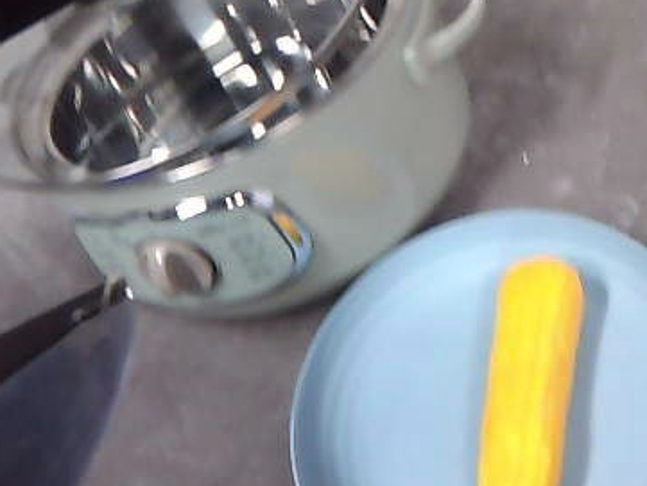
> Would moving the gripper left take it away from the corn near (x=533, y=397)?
Yes
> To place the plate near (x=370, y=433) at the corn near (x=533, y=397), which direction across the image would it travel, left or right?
right
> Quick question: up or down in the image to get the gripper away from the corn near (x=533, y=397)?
up
